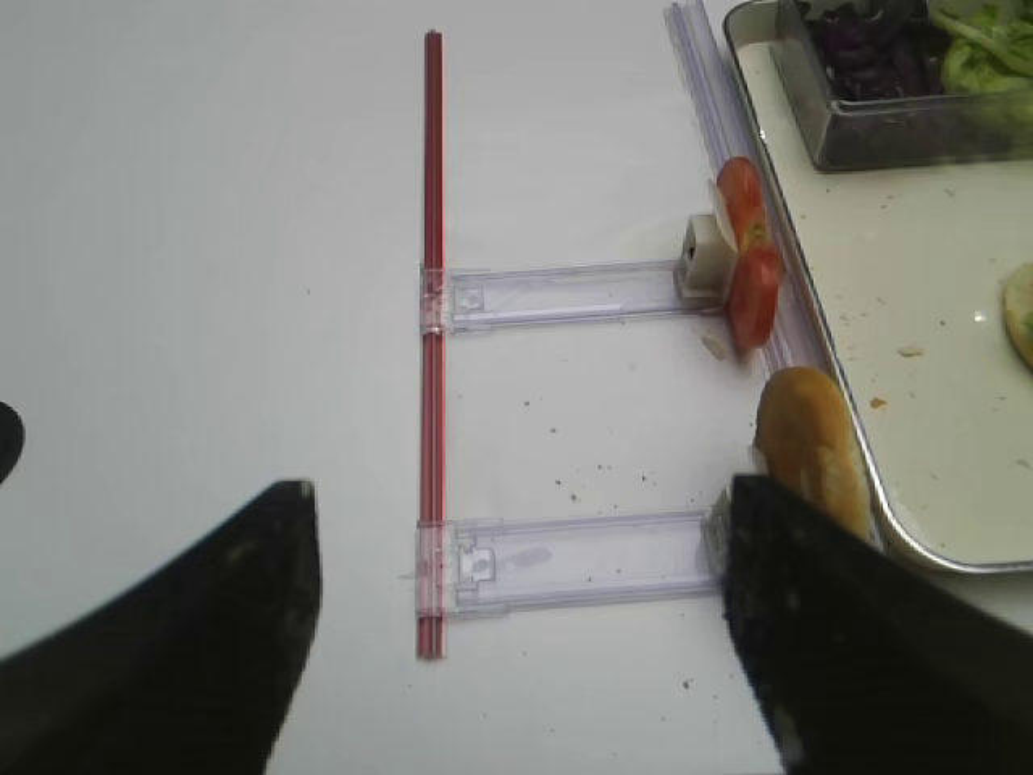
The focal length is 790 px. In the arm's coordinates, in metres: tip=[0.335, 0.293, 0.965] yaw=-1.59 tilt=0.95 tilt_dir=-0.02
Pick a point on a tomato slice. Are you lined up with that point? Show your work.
Tomato slice: pixel (751, 305)
Going straight down, the gripper lands at: (519, 733)
Offset right in the picture ≈ 0.104 m
Offset up in the picture ≈ 0.163 m
Picture right, in the arm's axes = (cos(yaw), sin(yaw)) = (cos(-1.59), sin(-1.59)) = (-0.019, -1.000)
Picture up, in the arm's axes = (-sin(yaw), cos(yaw)) = (1.000, -0.019)
Move = offset right · picture right + offset up · picture up = 0.104 · (-0.019, -1.000) + 0.163 · (1.000, -0.019) = (0.161, -0.107) m
New position = tip + move = (0.335, 0.293) + (0.161, -0.107) = (0.496, 0.186) m
Distance to move = √(0.161² + (-0.107)²) = 0.193 m
Lined up (within 0.02 m)? 0.193 ≥ 0.02, so no
